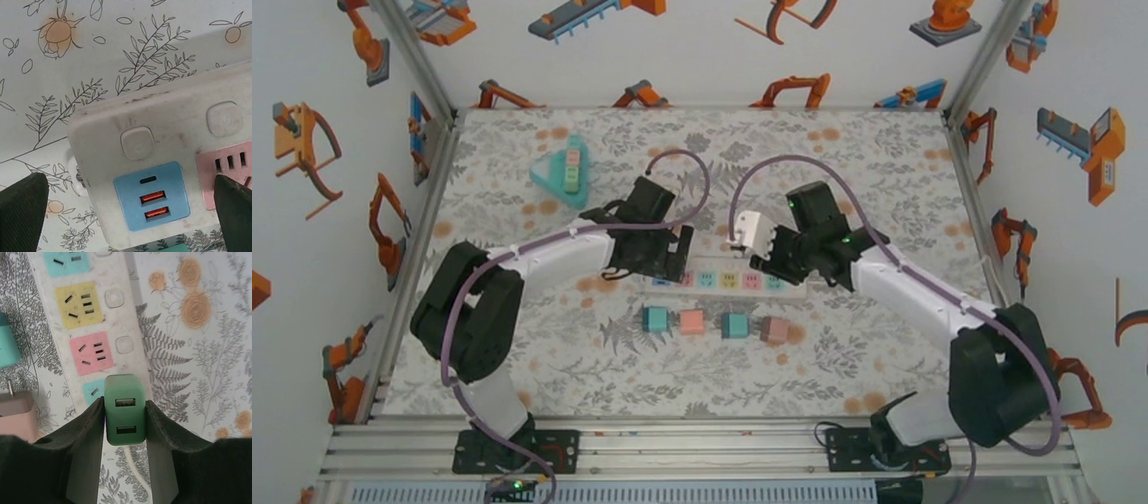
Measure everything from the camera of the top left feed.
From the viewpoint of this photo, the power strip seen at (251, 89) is 13.6cm away.
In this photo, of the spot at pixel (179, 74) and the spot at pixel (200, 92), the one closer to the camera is the spot at pixel (200, 92).
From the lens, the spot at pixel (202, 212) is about 15.5cm away.
